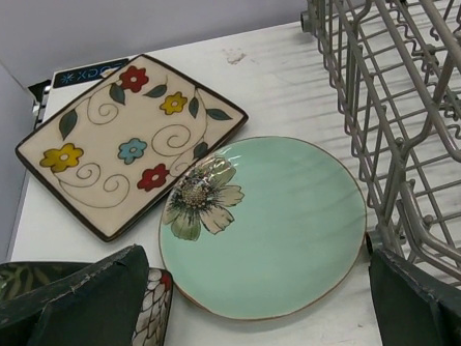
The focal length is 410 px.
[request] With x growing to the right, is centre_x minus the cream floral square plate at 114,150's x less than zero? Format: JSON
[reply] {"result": "no"}
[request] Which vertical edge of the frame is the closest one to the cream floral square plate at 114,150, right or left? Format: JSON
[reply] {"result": "left"}
